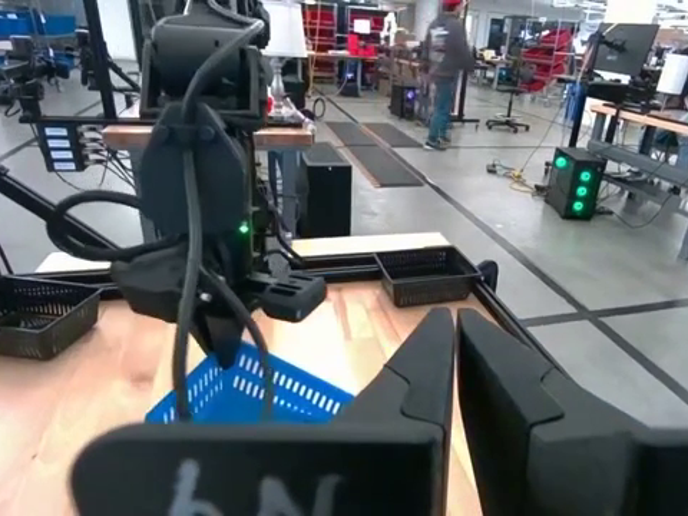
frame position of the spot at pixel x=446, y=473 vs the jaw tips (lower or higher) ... lower
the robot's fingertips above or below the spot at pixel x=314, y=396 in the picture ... above
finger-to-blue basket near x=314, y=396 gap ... 373 millimetres
